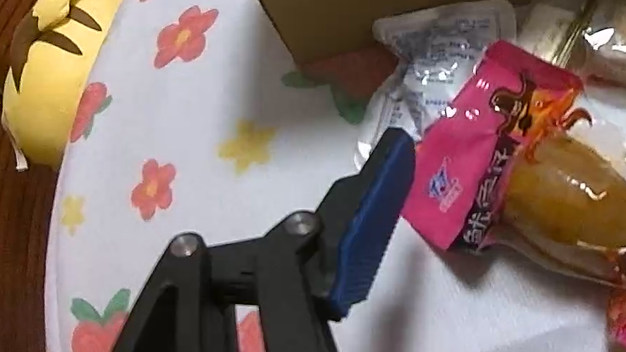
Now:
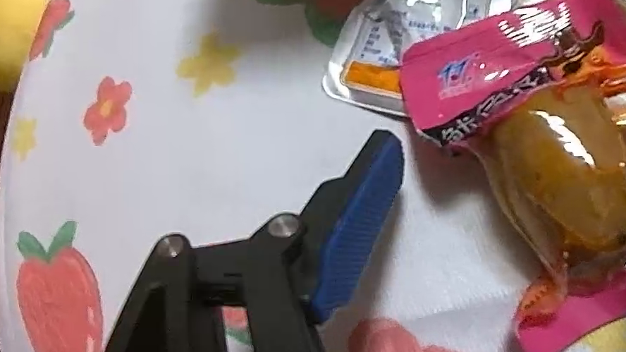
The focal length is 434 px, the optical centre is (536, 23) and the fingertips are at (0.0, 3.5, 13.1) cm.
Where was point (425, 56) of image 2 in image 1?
[443, 125]
